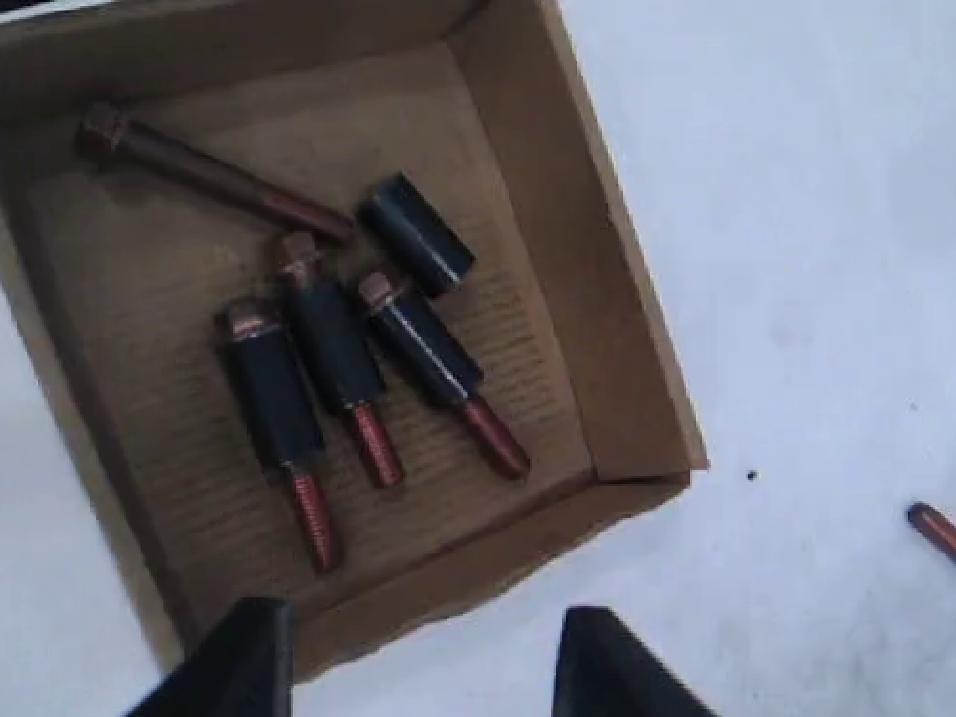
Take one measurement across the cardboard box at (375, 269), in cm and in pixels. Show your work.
Actual span: about 15.0 cm
Edge pixels: (45, 387), (616, 184)
Span in pixels = sqrt((616 - 45)^2 + (387 - 184)^2) = 606 px
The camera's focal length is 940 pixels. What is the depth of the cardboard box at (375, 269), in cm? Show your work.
Depth = focal length * actual span / span in pixels = 940 * 15.0 / 606 = 23.3 cm
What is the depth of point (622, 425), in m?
0.27
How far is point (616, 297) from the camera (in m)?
0.26
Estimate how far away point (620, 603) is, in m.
0.29
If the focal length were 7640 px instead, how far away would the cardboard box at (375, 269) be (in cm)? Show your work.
Depth = focal length * actual span / span in pixels = 7640 * 15.0 / 606 = 189.1 cm
